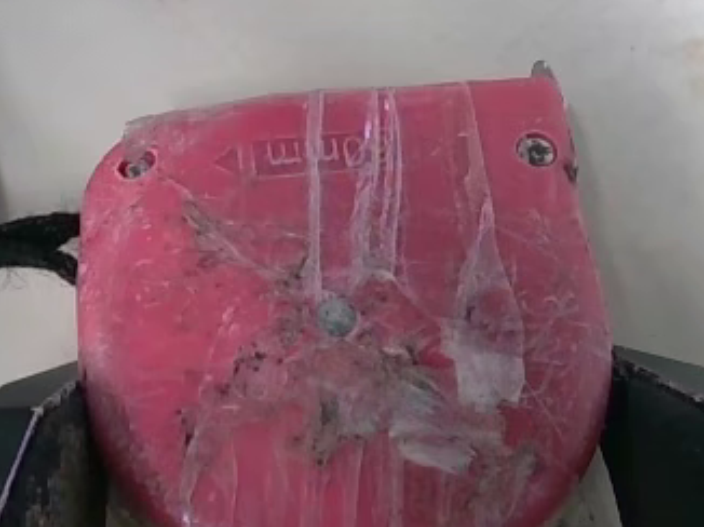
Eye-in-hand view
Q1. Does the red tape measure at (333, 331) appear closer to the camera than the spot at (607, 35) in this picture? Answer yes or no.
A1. yes

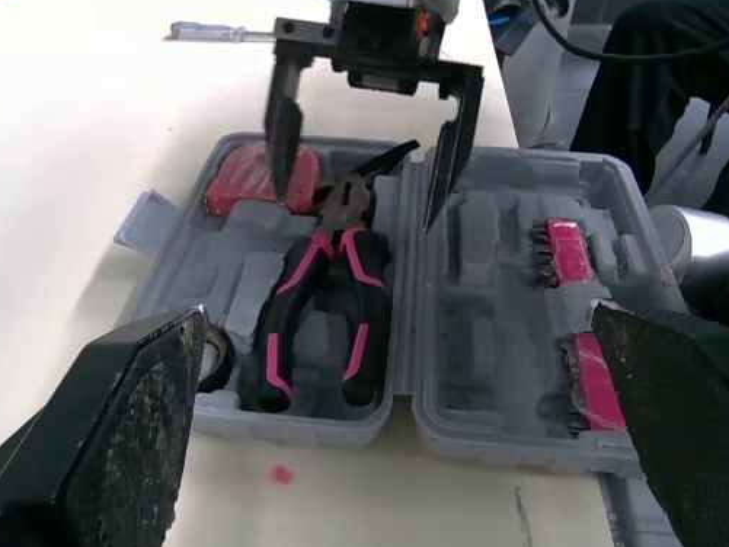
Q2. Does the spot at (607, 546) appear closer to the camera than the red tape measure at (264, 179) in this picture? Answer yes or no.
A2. yes

